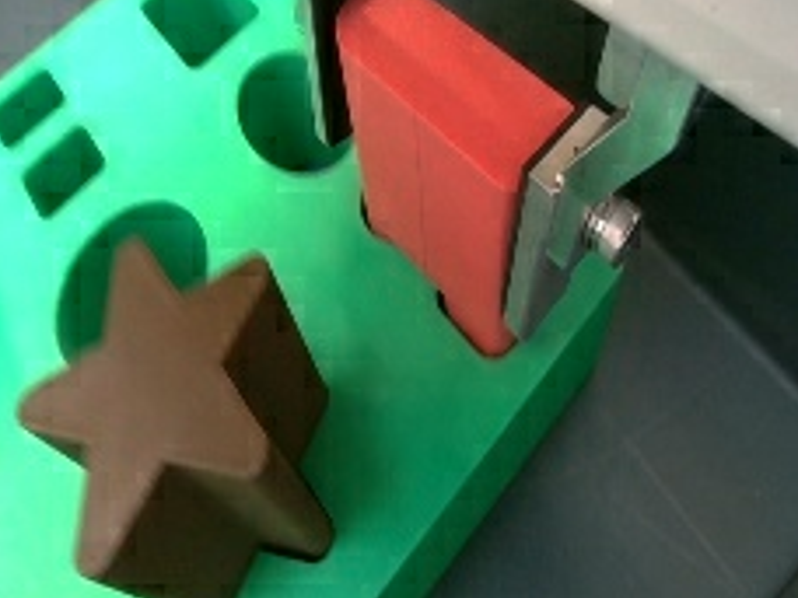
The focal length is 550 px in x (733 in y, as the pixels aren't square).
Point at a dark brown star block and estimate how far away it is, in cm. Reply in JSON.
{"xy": [190, 424], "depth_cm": 11.2}
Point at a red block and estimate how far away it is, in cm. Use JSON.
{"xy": [449, 127], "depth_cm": 11.6}
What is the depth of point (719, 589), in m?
0.166
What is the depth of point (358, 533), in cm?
13.9
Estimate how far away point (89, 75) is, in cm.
22.2
